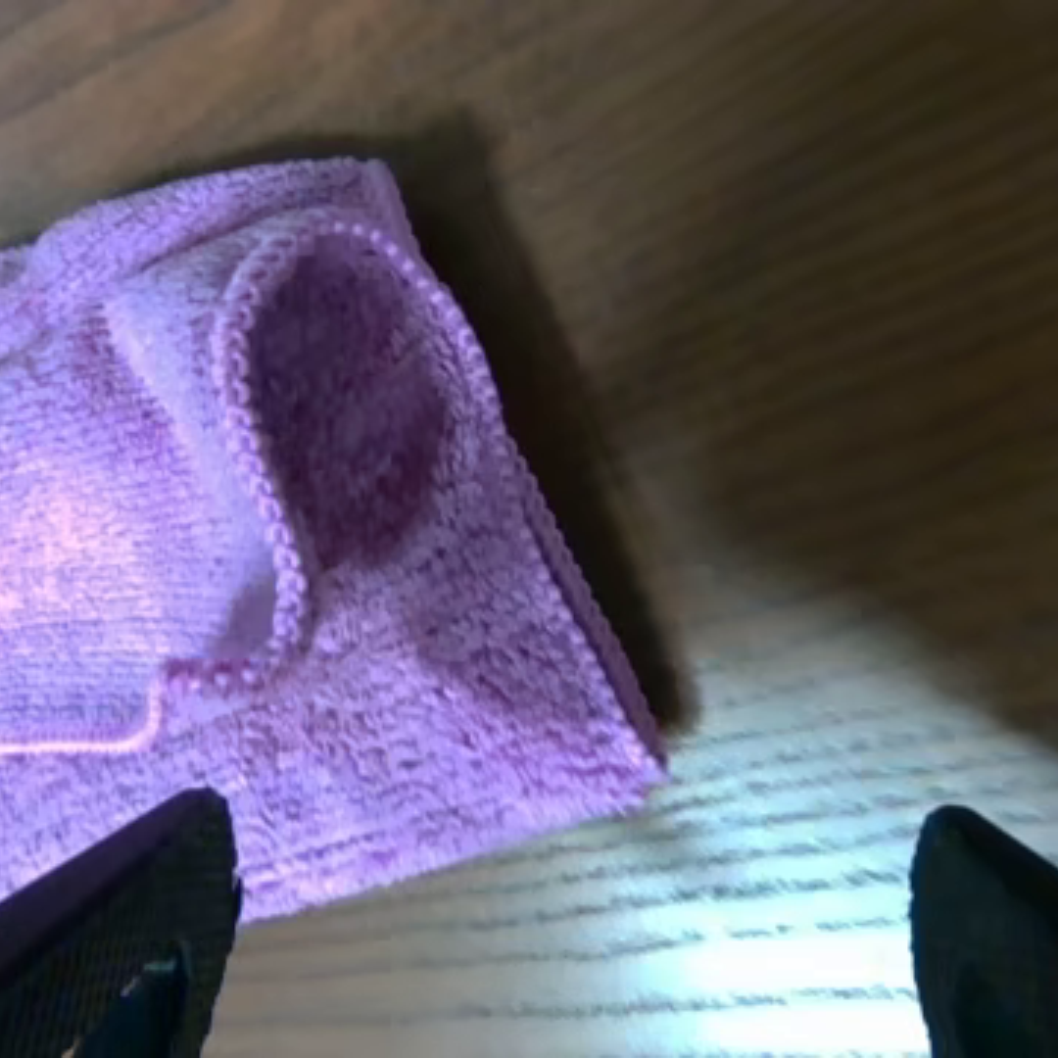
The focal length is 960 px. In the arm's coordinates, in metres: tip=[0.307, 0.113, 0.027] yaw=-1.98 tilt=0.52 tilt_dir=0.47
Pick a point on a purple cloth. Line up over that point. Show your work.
Purple cloth: at (119, 553)
Going straight down, the gripper lands at: (679, 758)
Offset right in the image ≈ -0.085 m
Offset up in the image ≈ 0.024 m
Image right, in the arm's axes = (cos(yaw), sin(yaw)) = (cos(-1.98), sin(-1.98)) = (-0.398, -0.917)
Image up, in the arm's axes = (-sin(yaw), cos(yaw)) = (0.917, -0.398)
Move = offset right * image right + offset up * image up = -0.085 * (-0.398, -0.917) + 0.024 * (0.917, -0.398) = (0.056, 0.068) m
Target = tip + move = (0.307, 0.113) + (0.056, 0.068) = (0.363, 0.181) m
Distance to move = sqrt(0.056^2 + 0.068^2) = 0.088 m
Lined up before moving (within 0.02 m)? 0.088 >= 0.02, so no
